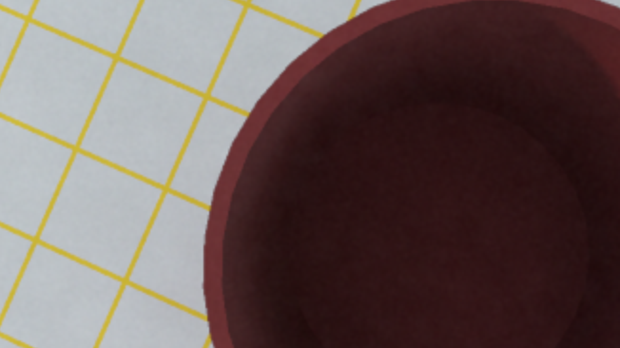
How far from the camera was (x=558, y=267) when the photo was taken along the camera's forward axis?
19.1 centimetres

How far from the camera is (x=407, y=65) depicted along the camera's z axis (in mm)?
147

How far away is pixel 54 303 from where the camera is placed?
0.207 m

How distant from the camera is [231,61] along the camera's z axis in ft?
0.684

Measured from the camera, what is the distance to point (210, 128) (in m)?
0.207
